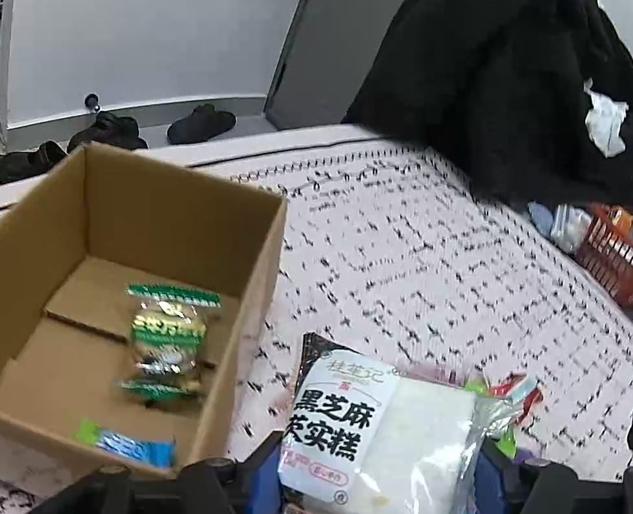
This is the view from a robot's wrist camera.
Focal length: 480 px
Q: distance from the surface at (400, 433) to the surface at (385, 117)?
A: 54.1 cm
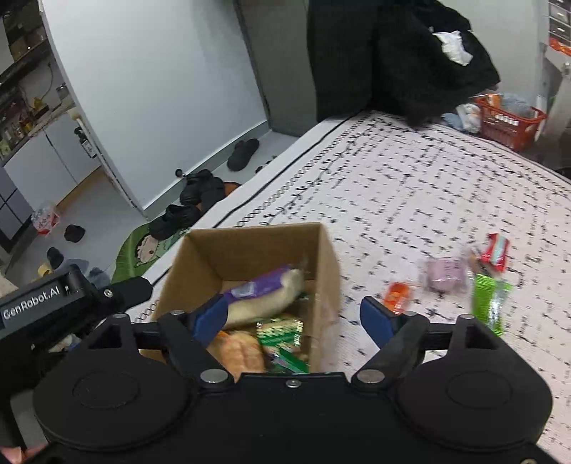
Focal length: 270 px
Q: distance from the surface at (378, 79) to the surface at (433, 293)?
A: 39.5 cm
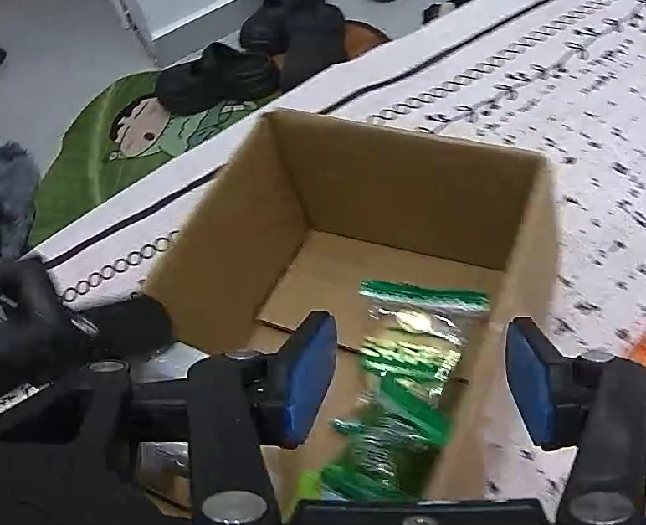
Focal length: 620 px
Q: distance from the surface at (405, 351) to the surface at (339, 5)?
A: 122.4 cm
